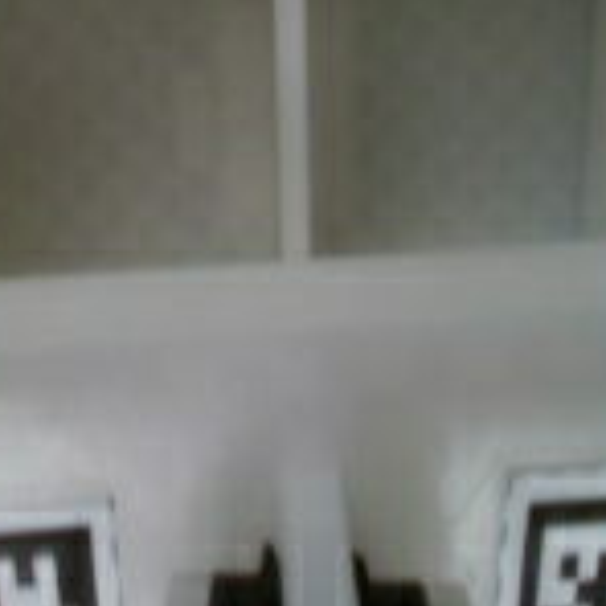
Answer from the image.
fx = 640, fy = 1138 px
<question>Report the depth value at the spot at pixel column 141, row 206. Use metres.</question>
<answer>0.126 metres.</answer>
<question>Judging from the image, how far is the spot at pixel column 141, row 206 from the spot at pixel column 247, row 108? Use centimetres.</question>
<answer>2.4 centimetres.</answer>
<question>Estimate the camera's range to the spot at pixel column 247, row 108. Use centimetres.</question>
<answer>12.4 centimetres.</answer>
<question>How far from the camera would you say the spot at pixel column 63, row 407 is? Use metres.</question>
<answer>0.067 metres.</answer>
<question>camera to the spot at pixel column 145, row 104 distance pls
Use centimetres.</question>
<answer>12.2 centimetres.</answer>
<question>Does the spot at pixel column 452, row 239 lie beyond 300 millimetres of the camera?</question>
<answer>No.</answer>
